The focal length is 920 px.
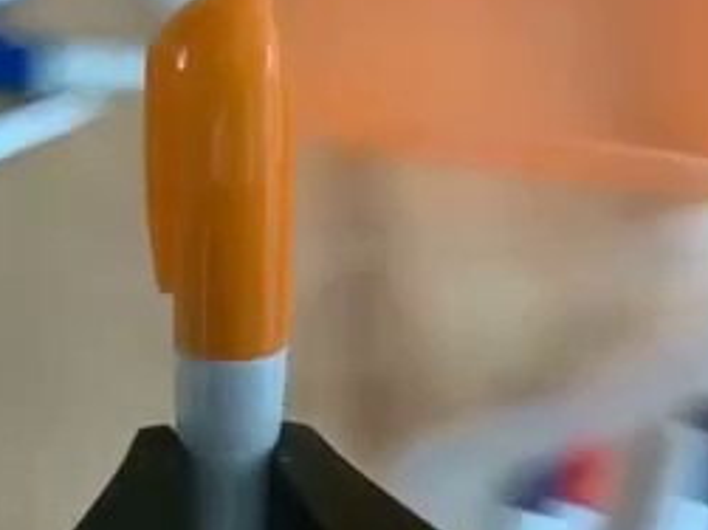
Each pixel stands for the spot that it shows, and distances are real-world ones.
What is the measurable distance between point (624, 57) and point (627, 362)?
97 millimetres

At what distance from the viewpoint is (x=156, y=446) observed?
0.323 feet

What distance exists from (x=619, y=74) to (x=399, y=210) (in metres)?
0.090

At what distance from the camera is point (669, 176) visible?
0.324m

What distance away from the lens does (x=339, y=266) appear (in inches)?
10.68

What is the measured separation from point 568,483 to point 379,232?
0.097m

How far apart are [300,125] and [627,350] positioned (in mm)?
130

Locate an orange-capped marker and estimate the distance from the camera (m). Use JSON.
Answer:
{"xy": [221, 269], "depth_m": 0.092}

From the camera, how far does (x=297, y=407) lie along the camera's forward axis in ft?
0.863

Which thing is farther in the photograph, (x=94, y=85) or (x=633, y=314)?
(x=633, y=314)

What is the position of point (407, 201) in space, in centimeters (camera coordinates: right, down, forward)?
(1.4, -1.8, 28.2)

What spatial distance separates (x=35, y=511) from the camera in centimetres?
22.8

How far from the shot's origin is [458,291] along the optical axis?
288mm

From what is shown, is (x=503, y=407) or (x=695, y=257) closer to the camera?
(x=503, y=407)

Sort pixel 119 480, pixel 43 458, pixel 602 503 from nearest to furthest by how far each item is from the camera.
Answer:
pixel 119 480, pixel 43 458, pixel 602 503

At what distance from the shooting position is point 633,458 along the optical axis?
1.026 ft

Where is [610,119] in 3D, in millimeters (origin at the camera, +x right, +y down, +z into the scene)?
(78, -45, 315)

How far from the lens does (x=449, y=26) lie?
0.956 ft
